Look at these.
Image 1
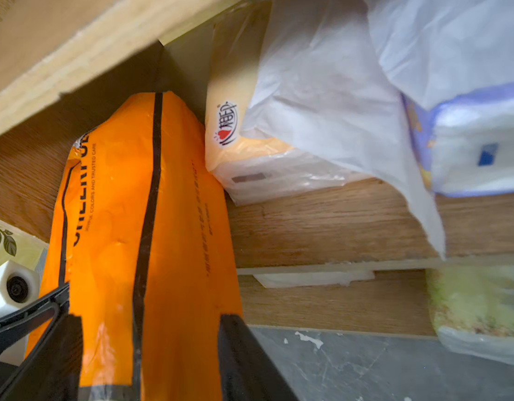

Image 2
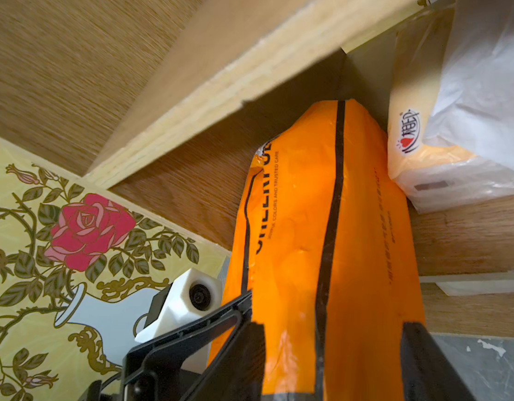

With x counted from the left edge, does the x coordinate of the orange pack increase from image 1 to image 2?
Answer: Yes
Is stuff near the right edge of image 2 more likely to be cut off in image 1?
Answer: No
